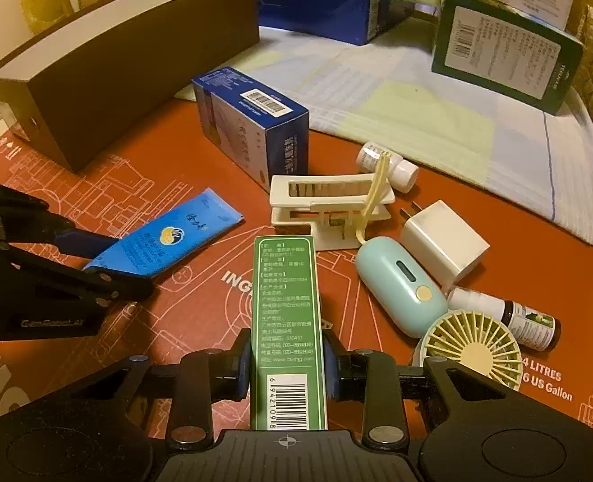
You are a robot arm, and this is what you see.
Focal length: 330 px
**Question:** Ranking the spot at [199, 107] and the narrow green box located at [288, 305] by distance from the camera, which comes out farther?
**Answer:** The spot at [199, 107]

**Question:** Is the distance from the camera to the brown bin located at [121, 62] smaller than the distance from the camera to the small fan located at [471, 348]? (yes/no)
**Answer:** No

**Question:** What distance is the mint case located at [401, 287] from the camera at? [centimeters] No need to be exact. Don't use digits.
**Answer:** Nineteen centimetres

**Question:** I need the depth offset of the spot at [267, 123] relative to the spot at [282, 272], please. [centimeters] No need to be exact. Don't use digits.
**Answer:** Nine centimetres

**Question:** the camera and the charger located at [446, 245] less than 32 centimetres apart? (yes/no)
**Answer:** Yes

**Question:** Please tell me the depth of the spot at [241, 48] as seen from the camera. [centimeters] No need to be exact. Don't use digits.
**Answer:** Forty-five centimetres

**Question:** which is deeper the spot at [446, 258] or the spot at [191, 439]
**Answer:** The spot at [446, 258]

